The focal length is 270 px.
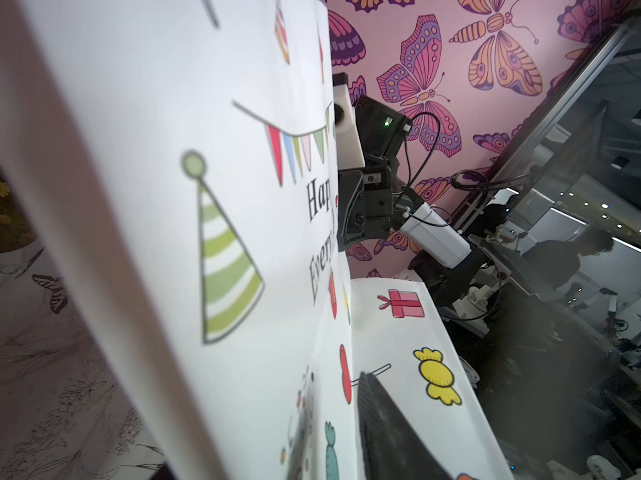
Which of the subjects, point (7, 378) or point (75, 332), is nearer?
point (7, 378)

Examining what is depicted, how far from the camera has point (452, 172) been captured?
69.7cm

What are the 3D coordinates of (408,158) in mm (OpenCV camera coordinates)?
(215, -191, 683)

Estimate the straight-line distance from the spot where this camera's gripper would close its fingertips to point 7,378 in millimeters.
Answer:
476

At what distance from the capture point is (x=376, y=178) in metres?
0.274

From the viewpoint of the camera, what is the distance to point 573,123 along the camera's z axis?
0.620 meters

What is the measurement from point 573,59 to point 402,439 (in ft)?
2.723

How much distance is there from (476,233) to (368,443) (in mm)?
746

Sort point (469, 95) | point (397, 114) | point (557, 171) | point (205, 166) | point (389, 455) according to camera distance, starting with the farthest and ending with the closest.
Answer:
1. point (469, 95)
2. point (557, 171)
3. point (397, 114)
4. point (389, 455)
5. point (205, 166)

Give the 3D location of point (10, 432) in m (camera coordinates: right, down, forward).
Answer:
(-0.362, 0.211, 0.295)

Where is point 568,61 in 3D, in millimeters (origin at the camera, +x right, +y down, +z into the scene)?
(517, -352, 593)

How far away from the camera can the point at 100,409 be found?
35.7 centimetres

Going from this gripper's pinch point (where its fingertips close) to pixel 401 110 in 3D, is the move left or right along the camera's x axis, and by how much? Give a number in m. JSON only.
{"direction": "right", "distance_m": 0.196}

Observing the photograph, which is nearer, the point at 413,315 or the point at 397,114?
the point at 413,315

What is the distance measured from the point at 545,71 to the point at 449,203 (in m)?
0.313

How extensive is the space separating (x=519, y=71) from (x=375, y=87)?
0.304m

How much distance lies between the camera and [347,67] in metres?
0.629

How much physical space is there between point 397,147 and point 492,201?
0.488 m

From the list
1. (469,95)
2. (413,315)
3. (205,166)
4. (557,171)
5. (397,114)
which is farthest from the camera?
(469,95)

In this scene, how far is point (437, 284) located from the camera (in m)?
0.526

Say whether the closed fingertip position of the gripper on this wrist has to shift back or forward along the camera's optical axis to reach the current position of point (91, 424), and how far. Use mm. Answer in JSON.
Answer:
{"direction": "forward", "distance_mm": 244}

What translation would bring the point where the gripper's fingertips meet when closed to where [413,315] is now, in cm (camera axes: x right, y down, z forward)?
(8.8, 1.4, 15.4)

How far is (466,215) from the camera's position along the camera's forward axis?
28.01 inches

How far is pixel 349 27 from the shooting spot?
59.8cm

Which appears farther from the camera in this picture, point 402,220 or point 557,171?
point 557,171

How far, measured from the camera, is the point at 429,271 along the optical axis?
536mm

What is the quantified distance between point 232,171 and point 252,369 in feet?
0.126
